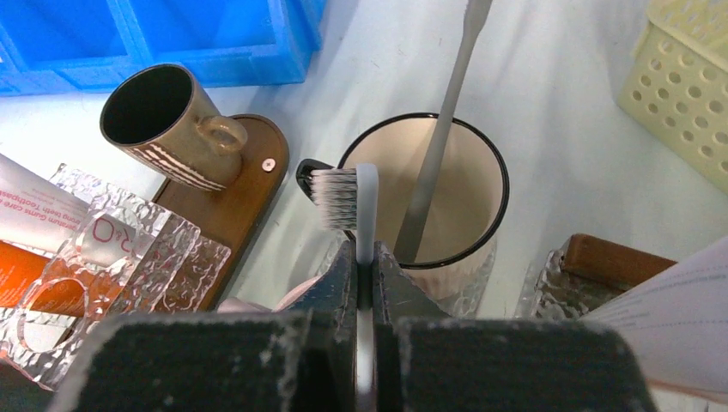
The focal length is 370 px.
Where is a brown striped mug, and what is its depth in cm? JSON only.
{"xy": [175, 124], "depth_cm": 22.2}
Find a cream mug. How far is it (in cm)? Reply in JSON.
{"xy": [448, 270], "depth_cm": 17.6}
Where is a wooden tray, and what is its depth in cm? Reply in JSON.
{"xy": [228, 212], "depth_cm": 29.2}
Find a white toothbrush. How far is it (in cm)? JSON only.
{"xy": [433, 154], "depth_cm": 20.8}
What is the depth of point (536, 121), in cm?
29.6
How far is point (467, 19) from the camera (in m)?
0.174
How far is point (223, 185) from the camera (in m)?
0.295
